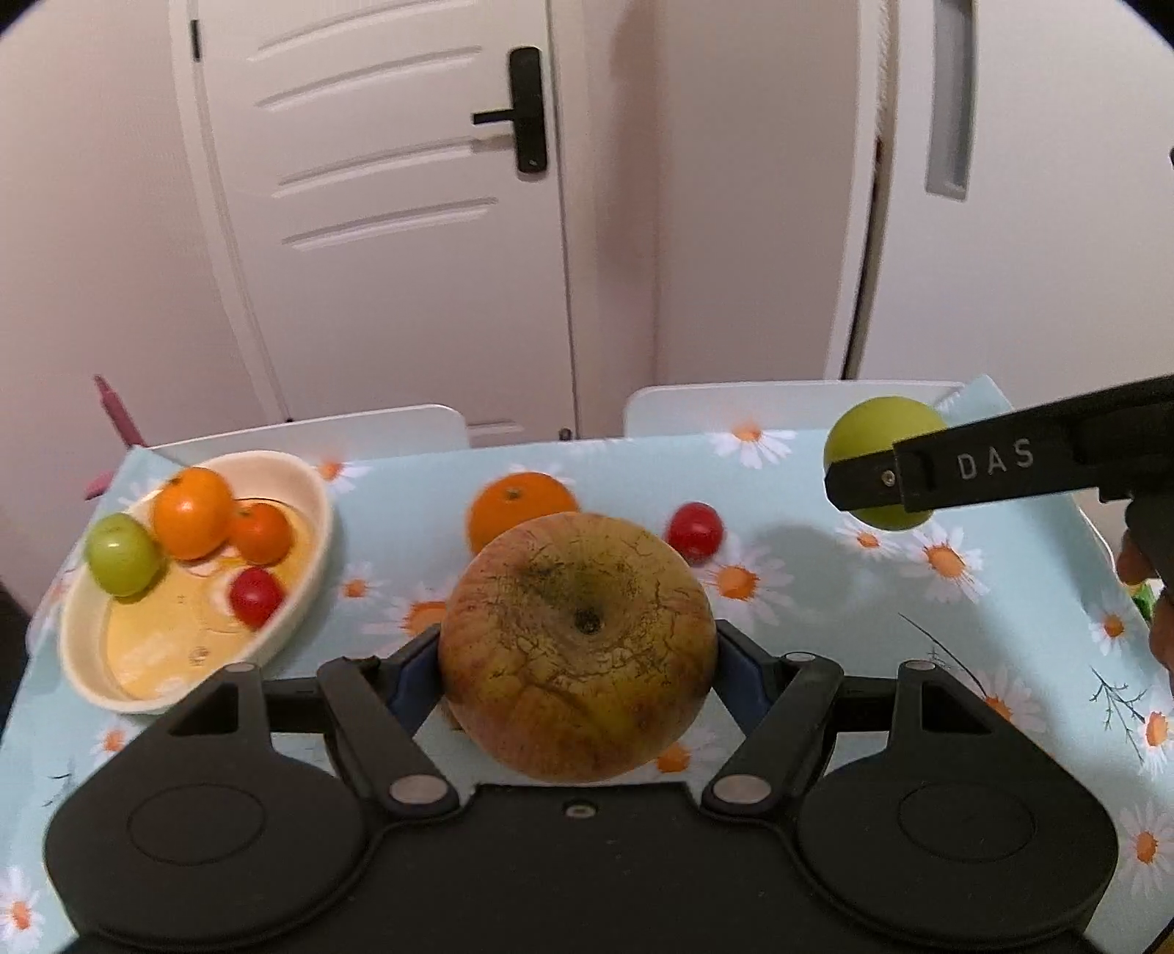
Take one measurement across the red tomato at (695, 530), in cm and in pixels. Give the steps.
Physical size ≈ 3.0 cm
Edges: (675, 510), (717, 552)
Size in pixels = sqrt((717 - 675)^2 + (552 - 510)^2) = 59 px
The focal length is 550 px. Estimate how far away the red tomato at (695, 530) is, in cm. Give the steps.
Distance = focal length * physical size / size in pixels = 550 * 3.0 / 59 = 28.0 cm
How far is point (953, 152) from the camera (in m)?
0.287
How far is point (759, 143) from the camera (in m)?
0.457
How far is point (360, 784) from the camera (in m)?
0.062
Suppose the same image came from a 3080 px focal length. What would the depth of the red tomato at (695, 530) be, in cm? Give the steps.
Distance = focal length * physical size / size in pixels = 3080 * 3.0 / 59 = 156.6 cm
